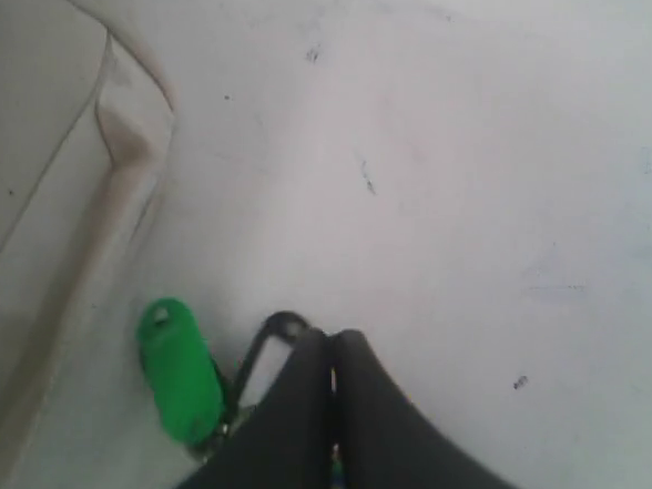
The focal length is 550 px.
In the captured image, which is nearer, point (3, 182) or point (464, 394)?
point (3, 182)

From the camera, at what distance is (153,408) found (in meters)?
0.182

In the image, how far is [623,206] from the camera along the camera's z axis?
0.271 meters

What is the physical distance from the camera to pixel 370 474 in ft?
0.222

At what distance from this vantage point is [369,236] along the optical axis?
226 millimetres

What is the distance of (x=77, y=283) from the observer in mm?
158

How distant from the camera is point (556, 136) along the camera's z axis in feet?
0.901

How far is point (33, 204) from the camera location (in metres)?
0.153

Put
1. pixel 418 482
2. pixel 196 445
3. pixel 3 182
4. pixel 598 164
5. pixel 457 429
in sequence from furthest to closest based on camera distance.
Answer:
1. pixel 598 164
2. pixel 457 429
3. pixel 196 445
4. pixel 3 182
5. pixel 418 482

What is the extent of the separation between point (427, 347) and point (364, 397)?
13.4 cm

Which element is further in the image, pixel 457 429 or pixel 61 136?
pixel 457 429

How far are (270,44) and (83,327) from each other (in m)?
0.149

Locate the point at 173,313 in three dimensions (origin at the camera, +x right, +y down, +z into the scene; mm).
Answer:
(-51, 23, 185)

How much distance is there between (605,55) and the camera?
1.004 feet

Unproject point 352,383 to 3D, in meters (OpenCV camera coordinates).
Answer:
(0.004, 0.023, 0.094)

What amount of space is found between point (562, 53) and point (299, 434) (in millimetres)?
286

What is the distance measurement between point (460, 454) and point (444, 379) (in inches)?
5.75

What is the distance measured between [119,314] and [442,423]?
12.4cm

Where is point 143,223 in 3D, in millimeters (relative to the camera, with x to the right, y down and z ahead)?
(-63, -7, 190)

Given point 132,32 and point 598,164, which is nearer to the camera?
point 132,32

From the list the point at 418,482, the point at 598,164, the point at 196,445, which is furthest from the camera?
the point at 598,164

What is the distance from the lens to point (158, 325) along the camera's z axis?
183 mm

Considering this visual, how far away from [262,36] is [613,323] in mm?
202
